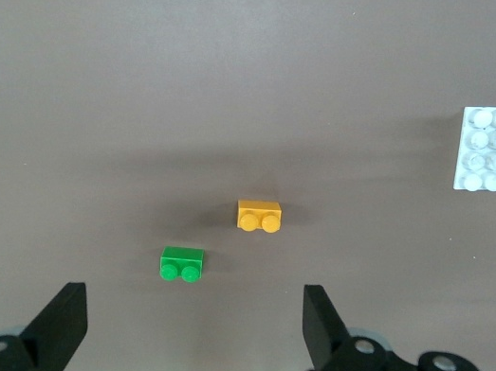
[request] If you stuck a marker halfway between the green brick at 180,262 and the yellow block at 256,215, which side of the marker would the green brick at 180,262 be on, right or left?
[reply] left
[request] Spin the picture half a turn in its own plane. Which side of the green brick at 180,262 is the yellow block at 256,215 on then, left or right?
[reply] left
